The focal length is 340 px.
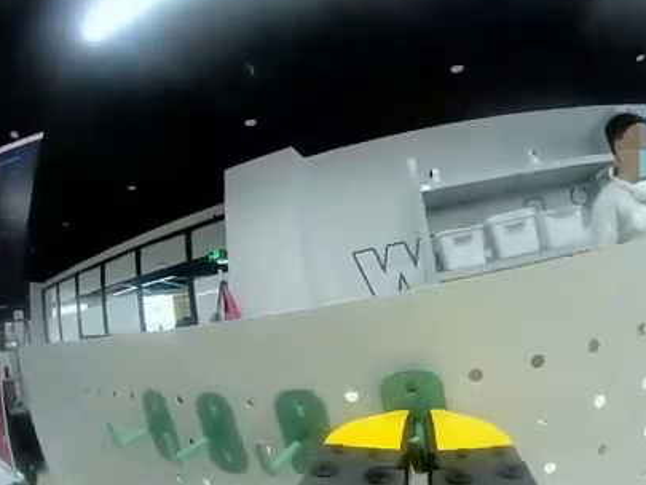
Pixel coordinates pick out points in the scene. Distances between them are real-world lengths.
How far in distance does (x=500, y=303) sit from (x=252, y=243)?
9.410 ft

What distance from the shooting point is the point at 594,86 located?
6.678 ft

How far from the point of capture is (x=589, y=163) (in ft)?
5.736

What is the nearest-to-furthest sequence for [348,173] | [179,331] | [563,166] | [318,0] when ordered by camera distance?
[179,331] → [318,0] → [563,166] → [348,173]

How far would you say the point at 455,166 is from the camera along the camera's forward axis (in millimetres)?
2583

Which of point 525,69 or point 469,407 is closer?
point 469,407

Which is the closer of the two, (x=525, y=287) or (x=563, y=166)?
(x=525, y=287)

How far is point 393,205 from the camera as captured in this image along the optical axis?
2698mm

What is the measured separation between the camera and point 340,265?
2740mm

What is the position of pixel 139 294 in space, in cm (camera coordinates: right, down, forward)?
(-274.0, 69.7, 438.2)

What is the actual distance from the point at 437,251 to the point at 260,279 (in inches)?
59.52

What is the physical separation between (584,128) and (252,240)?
3.156 meters

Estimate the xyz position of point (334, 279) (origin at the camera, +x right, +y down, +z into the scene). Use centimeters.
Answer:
(8.8, 30.2, 272.9)

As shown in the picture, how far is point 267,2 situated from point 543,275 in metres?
2.037

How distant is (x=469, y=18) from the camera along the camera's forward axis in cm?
163.6

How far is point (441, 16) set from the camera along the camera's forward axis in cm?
165.2

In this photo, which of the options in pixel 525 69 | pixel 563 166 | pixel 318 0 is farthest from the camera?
pixel 525 69

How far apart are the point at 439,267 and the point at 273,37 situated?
1771 millimetres

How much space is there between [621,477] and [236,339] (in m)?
0.195

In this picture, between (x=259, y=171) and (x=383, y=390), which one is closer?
(x=383, y=390)

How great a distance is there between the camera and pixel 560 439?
0.095m

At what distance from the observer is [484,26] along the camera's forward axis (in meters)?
1.685

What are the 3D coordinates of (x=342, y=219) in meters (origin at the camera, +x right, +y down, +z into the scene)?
(0.158, -0.192, 2.815)
